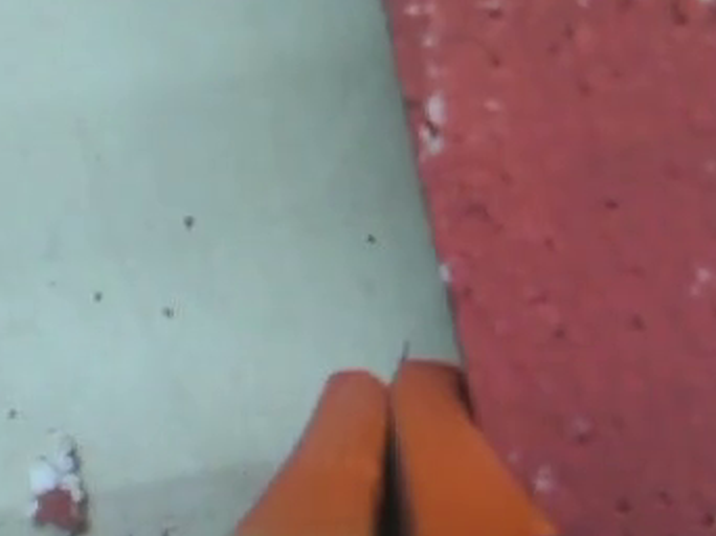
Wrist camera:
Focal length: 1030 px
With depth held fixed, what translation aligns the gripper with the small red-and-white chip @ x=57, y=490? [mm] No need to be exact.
left 48; down 24
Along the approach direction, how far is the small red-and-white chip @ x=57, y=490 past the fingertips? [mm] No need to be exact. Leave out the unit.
24
